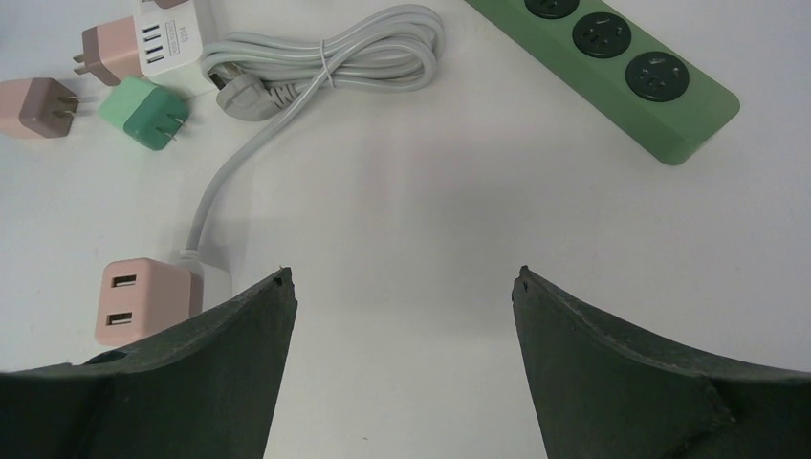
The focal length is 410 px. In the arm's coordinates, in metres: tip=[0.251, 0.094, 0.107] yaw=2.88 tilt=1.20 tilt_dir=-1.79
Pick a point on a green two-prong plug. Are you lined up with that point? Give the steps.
Green two-prong plug: at (142, 109)
Spot straight below the gripper: (424, 310)
Gap right in the picture: about -0.198 m
Gap up in the picture: about 0.140 m
Picture right, in the arm's axes = (cos(yaw), sin(yaw)) = (cos(2.88), sin(2.88)) = (-0.966, 0.259)
Picture up, in the arm's axes = (-sin(yaw), cos(yaw)) = (-0.259, -0.966)
Move = gap right * picture right + gap up * picture up = -0.198 * (-0.966, 0.259) + 0.140 * (-0.259, -0.966) = (0.155, -0.187) m
Goal = tip + move = (0.251, 0.094) + (0.155, -0.187) = (0.406, -0.093) m
Length of the move = sqrt(0.155^2 + (-0.187)^2) = 0.243 m
Lined up (within 0.02 m)? 0.243 >= 0.02, so no
